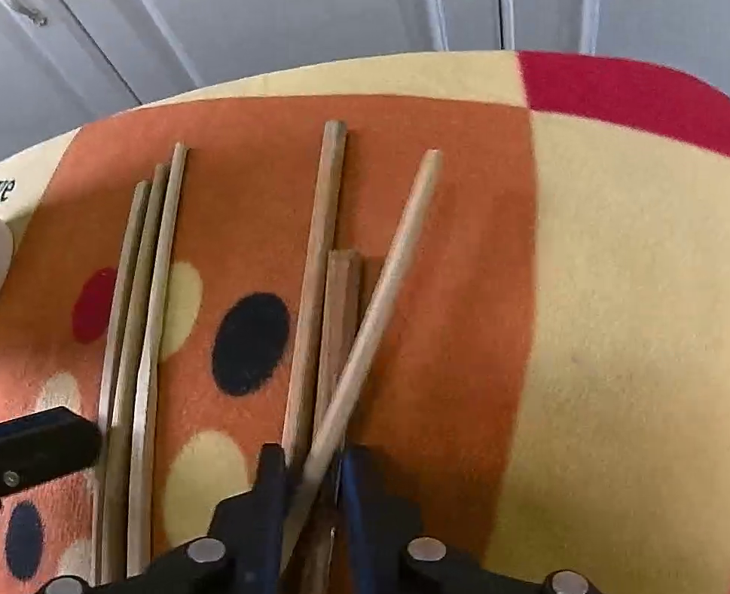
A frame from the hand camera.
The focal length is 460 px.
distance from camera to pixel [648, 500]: 0.103 m
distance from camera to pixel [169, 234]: 0.176 m
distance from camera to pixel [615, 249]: 0.139 m
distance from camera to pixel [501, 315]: 0.137 m
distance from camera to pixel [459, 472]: 0.119 m
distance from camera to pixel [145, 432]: 0.138 m
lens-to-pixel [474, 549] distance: 0.108 m
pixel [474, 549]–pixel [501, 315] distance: 0.068 m
